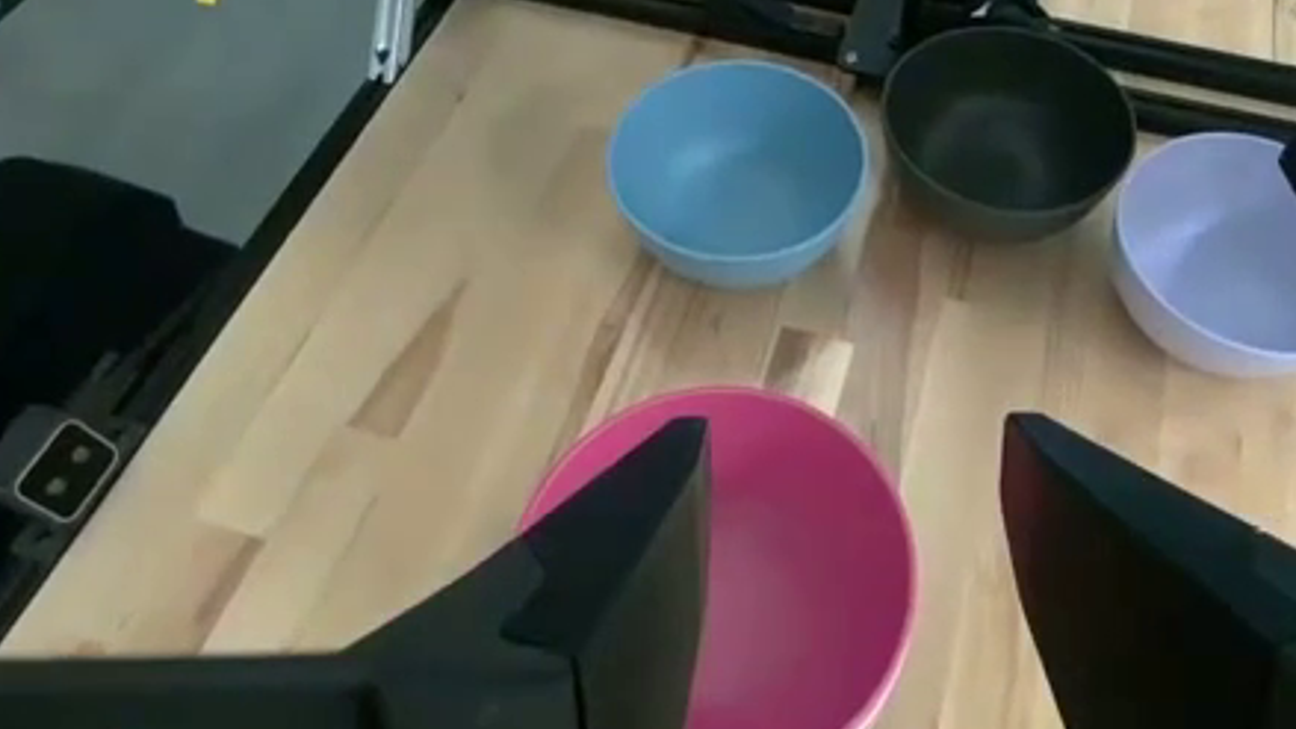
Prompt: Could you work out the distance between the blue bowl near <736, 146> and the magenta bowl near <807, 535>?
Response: Roughly 289 mm

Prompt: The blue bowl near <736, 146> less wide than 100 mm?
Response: No

